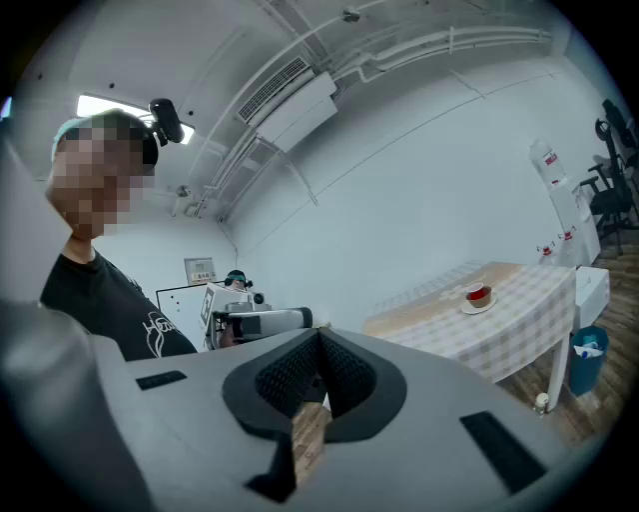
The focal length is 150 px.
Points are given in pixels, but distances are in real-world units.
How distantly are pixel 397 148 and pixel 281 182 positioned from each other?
5.173ft

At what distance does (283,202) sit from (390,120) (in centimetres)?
172.3

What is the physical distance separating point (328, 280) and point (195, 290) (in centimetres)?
186.5

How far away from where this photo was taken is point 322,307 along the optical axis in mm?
1760

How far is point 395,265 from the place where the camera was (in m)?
1.354

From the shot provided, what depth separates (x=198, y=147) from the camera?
1268 millimetres

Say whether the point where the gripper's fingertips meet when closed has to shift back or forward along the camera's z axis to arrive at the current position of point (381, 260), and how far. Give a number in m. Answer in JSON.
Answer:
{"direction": "forward", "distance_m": 1.315}

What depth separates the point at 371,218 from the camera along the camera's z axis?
1462 mm

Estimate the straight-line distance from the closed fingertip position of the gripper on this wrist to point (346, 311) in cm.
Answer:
165.7

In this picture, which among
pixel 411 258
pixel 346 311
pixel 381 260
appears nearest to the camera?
pixel 411 258

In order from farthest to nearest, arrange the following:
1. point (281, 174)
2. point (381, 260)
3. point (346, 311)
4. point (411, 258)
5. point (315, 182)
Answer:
point (281, 174) > point (315, 182) > point (346, 311) > point (381, 260) > point (411, 258)

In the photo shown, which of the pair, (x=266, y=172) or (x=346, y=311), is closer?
(x=346, y=311)

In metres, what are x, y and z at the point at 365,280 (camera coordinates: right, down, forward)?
(0.502, 0.285, 1.504)

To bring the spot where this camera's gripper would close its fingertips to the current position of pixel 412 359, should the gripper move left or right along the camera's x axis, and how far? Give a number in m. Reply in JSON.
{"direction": "right", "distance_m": 0.054}

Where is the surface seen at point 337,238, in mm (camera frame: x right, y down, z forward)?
(226, -163, 1650)

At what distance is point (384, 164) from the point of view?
53.83 inches

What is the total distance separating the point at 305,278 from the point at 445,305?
150.8 cm

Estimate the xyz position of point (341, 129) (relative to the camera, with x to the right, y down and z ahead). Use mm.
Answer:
(309, -1569, 1574)

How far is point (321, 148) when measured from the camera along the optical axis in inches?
67.97

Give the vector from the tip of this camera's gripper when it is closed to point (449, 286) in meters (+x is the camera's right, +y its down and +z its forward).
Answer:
(0.886, 0.169, 0.689)

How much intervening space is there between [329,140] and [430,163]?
1.231 metres

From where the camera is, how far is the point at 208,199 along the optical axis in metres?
2.062

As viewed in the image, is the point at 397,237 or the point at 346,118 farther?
the point at 346,118

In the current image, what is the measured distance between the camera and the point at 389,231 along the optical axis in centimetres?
137.8

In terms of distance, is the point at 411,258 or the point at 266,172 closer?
the point at 411,258

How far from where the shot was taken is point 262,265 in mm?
2263

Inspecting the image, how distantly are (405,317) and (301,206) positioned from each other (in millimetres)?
1655
